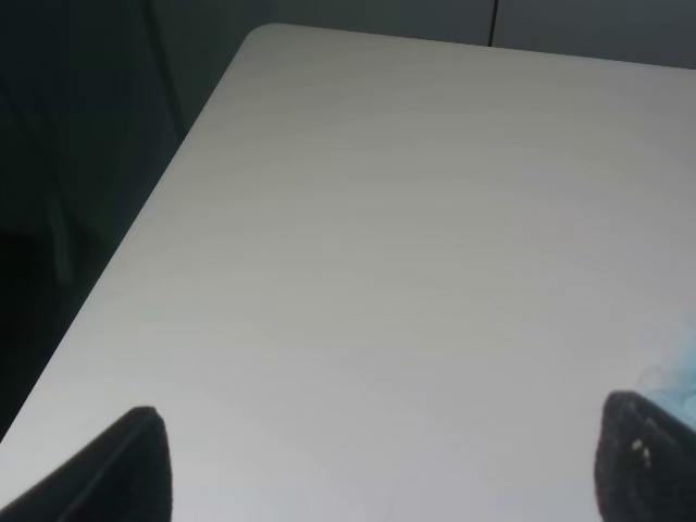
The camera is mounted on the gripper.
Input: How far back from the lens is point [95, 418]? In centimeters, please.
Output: Roughly 39.7 centimeters
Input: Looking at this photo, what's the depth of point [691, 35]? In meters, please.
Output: Roughly 0.666 meters
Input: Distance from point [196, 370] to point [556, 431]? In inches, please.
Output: Roughly 8.7 inches
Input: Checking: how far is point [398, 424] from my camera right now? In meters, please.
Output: Roughly 0.396 meters
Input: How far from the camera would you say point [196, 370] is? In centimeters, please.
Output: Roughly 41.8 centimeters
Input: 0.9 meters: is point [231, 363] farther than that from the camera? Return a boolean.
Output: False
